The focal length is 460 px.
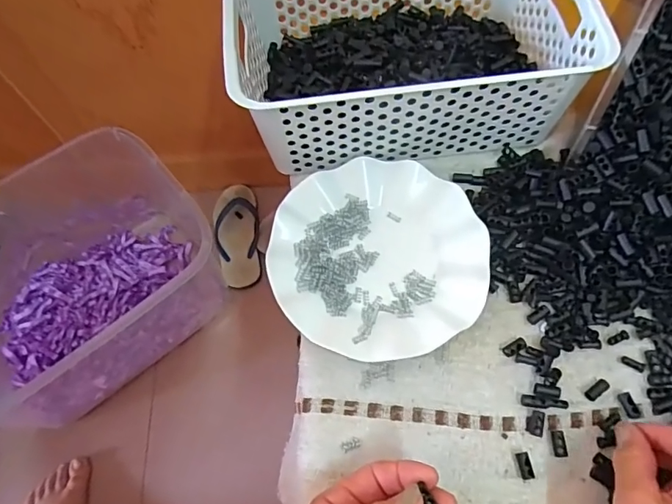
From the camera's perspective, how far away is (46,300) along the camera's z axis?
86.9cm

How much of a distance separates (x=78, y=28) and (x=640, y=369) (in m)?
0.79

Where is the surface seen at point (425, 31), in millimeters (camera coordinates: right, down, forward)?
(93, -227, 480)

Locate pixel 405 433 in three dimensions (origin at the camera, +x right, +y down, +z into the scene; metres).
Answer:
(0.053, 0.138, 0.354)

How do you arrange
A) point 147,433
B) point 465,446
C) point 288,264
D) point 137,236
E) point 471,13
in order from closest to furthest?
point 465,446, point 288,264, point 471,13, point 147,433, point 137,236

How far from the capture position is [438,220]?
0.42 meters

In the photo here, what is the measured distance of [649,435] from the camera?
0.31 metres

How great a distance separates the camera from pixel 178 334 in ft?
2.84

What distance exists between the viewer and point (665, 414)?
1.139 feet

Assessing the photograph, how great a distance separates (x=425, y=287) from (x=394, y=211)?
79 mm

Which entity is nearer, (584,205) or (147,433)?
(584,205)

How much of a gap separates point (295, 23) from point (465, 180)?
253 millimetres

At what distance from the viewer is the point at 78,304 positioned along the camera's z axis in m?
0.85

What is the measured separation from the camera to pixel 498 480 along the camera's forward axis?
1.104 ft

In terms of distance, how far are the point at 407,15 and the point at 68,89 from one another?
56.1 cm

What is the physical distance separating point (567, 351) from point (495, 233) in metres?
0.11

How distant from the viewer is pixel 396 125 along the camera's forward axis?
398 millimetres

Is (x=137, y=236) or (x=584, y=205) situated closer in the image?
(x=584, y=205)

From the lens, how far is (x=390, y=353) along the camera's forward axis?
36.0cm

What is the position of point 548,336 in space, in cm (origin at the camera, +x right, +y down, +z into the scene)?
(17.3, 6.9, 37.6)

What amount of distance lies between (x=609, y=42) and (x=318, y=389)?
35.6 cm

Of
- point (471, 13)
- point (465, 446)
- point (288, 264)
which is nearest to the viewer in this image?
point (465, 446)
